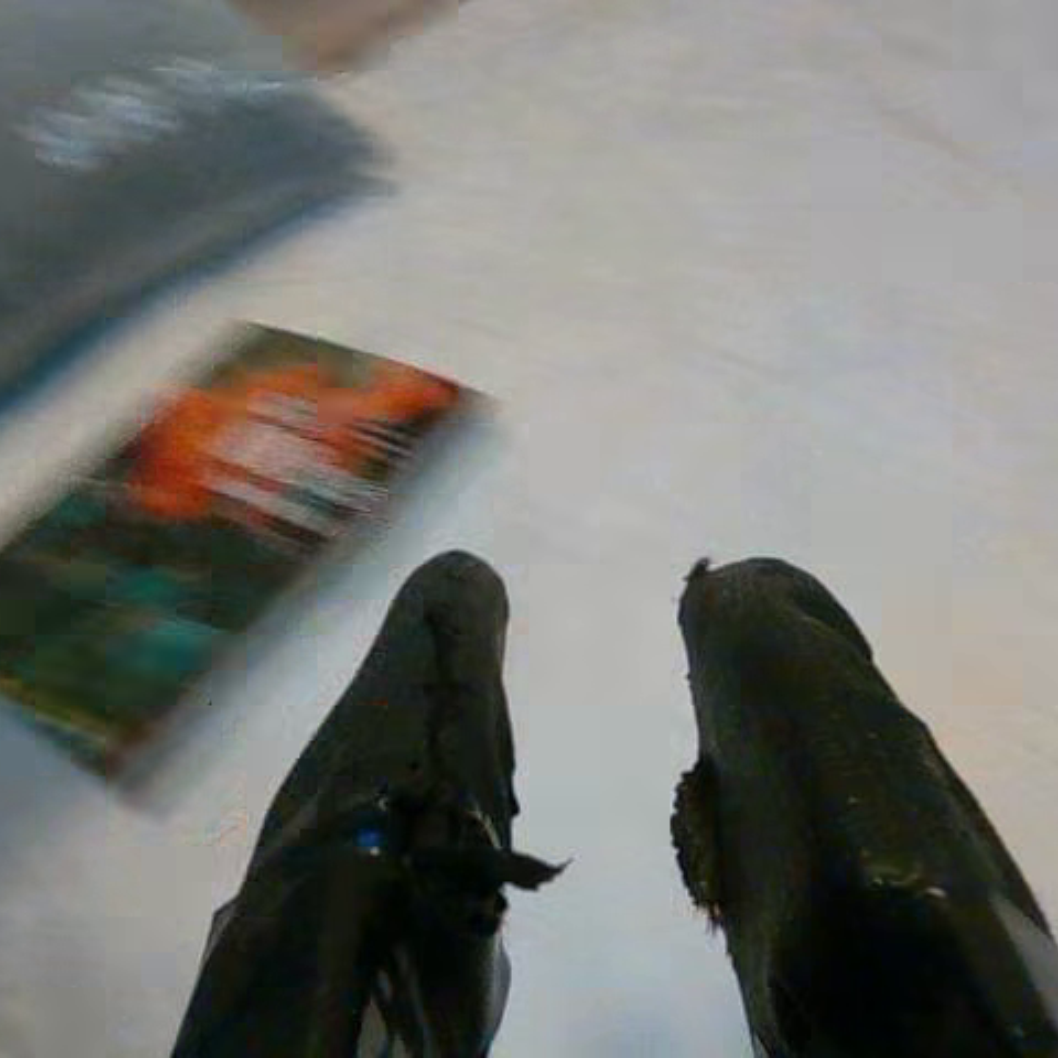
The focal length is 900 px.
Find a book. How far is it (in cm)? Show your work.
Position in the image: (111, 605)
Opposite edges: (9, 702), (364, 352)
Size in pixels = sqrt((364 - 9)^2 + (702 - 352)^2) = 499 px
Physical size ≈ 20.5 cm
Distance from the camera = focal length * physical size / size in pixels = 900 * 20.5 / 499 = 37.0 cm
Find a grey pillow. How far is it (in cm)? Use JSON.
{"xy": [111, 142], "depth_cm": 43.9}
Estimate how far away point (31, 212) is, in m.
0.42
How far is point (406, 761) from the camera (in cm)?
6.6
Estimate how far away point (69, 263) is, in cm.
43.5
